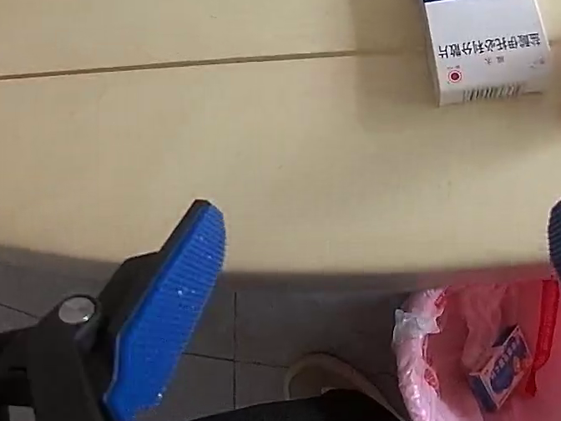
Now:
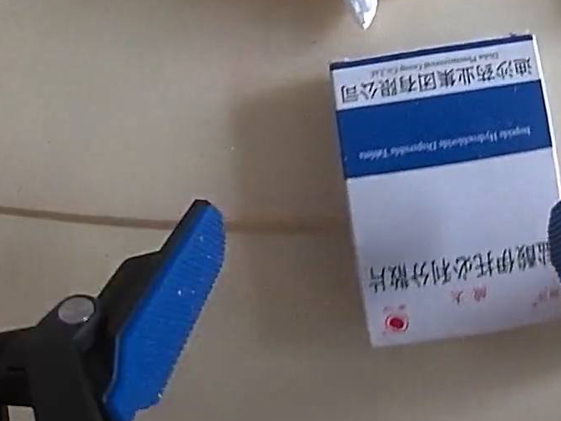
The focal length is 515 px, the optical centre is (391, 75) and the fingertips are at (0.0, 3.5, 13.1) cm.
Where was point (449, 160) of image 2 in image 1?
out of view
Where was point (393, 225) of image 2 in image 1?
[450, 25]
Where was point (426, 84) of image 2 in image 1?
out of view
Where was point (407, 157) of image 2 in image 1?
out of view
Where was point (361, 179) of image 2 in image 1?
[433, 2]
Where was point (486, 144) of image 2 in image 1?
out of view
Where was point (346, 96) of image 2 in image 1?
out of view
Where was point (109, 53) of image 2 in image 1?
out of view
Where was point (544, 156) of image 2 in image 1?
out of view
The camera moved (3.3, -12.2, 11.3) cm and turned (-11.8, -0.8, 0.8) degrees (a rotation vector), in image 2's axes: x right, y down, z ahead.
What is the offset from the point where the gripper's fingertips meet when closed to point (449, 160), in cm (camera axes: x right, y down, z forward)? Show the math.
Match in image 1: out of view, so can't triangulate
Estimated depth ≈ 14.0 cm
Right of the camera = (x - centre x) · depth / focal length = (449 - 391) · 14.0 / 515 = 1.6 cm
Down from the camera = (y - centre y) · depth / focal length = (160 - 75) · 14.0 / 515 = 2.3 cm
Offset = (right, down, depth) - fingertips = (1.6, 2.3, 14.0) - (0.0, 3.5, 13.1) = (1.6, -1.2, 0.9) cm
Is that point where the fingertips would close? maybe
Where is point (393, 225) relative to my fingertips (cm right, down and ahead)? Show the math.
Match in image 1: (450, 25)
Lens distortion: small
Without the rotation = (450, 25) rotated by (11.8, 0.8, -0.8) degrees = (459, -87)
Disparity in y = -87 - 225 = -312 px
Pixels from centre = -87 - 75 = -162 px
Depth = (focal length · move down - pixels from centre · move ahead) / disparity = (515 · (-12.2) - (-162) · 11.3) / (-312) = (-6283 - (-1830.6)) / (-312) = -4452.4 / (-312) = 14.3 cm
Right of the camera = (x - centre x) · depth / focal length = (393 - 391) · 14.3 / 515 = 0.1 cm
Down from the camera = (y - centre y) · depth / focal length = (225 - 75) · 14.3 / 515 = 4.2 cm
Offset = (right, down, depth) - fingertips = (0.1, 4.2, 14.3) - (0.0, 3.5, 13.1) = (0.1, 0.7, 1.2) cm
Is that point where the fingertips would close? maybe
